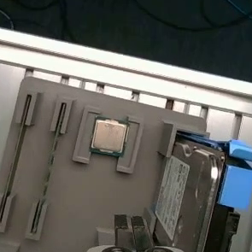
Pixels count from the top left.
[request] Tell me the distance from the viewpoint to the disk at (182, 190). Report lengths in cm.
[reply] 28.3 centimetres
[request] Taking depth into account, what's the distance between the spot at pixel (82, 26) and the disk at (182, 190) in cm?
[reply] 100.0 centimetres
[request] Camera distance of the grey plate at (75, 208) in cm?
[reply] 36.5 centimetres
